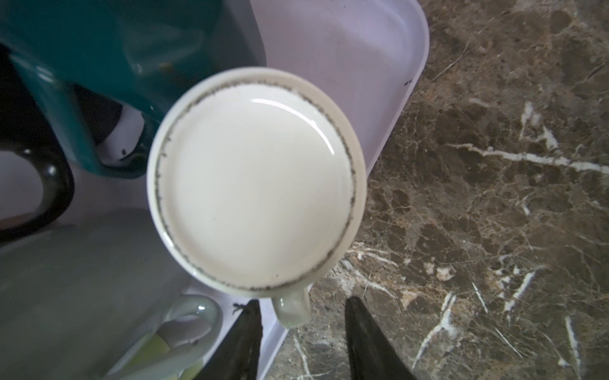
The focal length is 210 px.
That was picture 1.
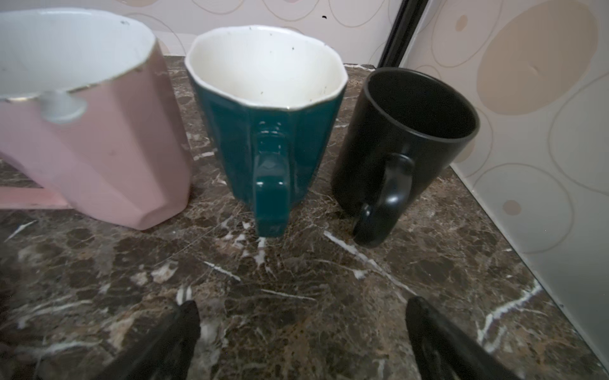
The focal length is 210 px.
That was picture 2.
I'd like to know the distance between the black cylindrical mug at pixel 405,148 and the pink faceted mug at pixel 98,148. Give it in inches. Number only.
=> 6
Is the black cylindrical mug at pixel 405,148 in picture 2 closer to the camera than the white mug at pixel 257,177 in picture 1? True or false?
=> False.
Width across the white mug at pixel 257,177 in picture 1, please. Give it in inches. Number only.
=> 3
